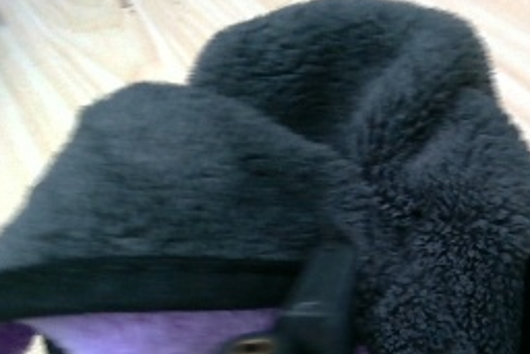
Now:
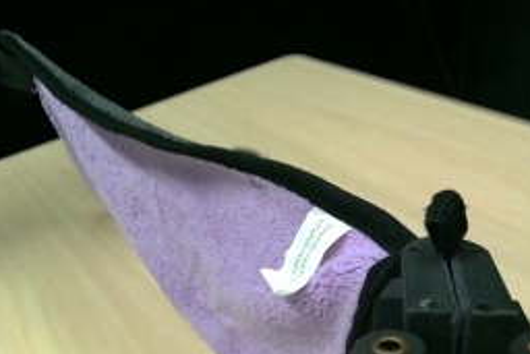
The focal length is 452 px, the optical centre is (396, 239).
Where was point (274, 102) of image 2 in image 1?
out of view
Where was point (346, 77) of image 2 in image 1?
out of view
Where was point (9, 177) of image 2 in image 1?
out of view
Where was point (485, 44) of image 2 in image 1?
out of view
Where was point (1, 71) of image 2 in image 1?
out of view
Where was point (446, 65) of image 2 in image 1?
out of view
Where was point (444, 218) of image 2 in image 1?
moved
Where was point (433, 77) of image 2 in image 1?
out of view
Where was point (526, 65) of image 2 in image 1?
out of view
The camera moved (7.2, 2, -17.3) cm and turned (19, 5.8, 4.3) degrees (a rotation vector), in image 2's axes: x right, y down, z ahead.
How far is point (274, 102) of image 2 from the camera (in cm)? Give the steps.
Match in image 1: out of view, so can't triangulate
Estimated depth ≈ 57.8 cm
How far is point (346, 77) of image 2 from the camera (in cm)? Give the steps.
Match in image 1: out of view, so can't triangulate
Estimated depth ≈ 62.7 cm
